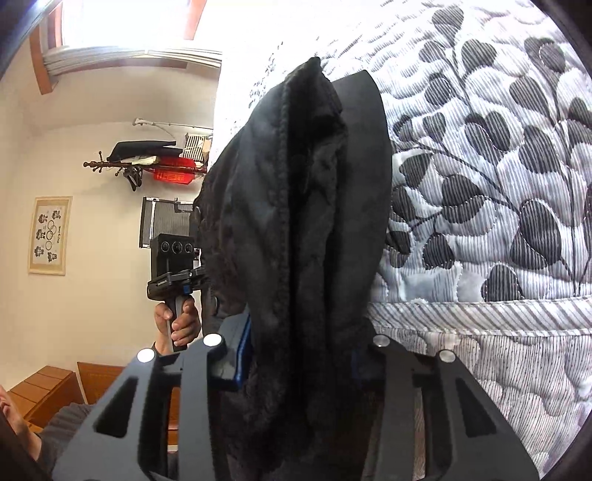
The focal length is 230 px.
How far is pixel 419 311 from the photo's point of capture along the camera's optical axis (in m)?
0.116

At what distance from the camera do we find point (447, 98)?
0.091 metres

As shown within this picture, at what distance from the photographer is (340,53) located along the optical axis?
0.174 meters

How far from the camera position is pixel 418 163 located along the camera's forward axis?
0.117 m

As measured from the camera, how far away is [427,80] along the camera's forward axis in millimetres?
99

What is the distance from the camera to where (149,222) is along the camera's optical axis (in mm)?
1603

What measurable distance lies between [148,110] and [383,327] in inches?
121.40

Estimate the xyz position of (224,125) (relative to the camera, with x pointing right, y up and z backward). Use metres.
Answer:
(-0.292, 0.464, -0.783)

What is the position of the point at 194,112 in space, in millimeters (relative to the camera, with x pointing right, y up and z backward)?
(-1265, 1598, -2245)

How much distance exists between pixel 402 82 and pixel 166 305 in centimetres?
47.1

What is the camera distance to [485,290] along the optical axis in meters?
0.082

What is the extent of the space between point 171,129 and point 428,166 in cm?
305.3

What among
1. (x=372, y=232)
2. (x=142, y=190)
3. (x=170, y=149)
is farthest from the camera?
(x=142, y=190)

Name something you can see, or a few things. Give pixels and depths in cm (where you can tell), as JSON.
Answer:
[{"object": "pants", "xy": [307, 222]}, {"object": "wall rack", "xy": [148, 163], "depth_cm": 179.6}]

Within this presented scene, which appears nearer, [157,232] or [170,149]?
[157,232]

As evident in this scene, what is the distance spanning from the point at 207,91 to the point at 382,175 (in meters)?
2.731

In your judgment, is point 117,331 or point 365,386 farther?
point 117,331

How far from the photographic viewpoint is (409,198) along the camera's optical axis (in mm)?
122
